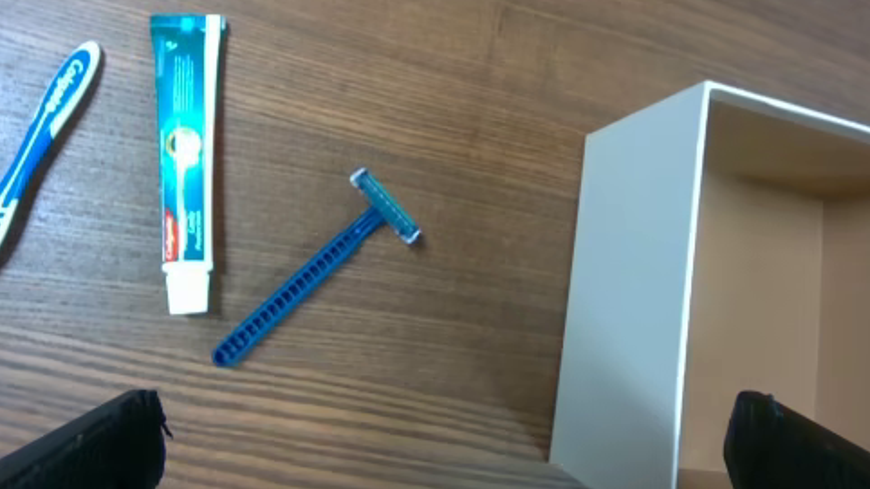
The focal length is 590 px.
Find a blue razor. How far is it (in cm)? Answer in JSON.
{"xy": [385, 212], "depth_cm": 29.1}
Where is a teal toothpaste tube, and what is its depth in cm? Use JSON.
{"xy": [185, 33], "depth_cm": 28.0}
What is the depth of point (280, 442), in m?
0.277
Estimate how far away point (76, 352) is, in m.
0.257
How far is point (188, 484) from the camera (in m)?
0.263
